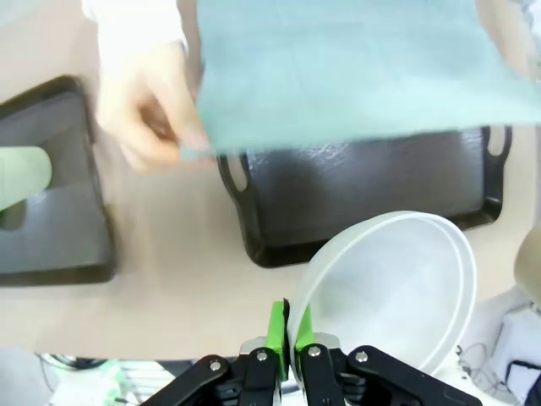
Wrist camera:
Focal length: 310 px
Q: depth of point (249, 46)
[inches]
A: 12.0 in from the camera.
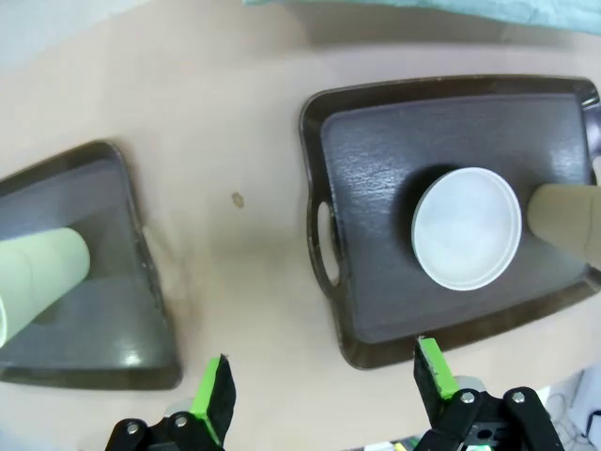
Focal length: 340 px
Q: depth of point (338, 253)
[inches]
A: 13.7 in from the camera.
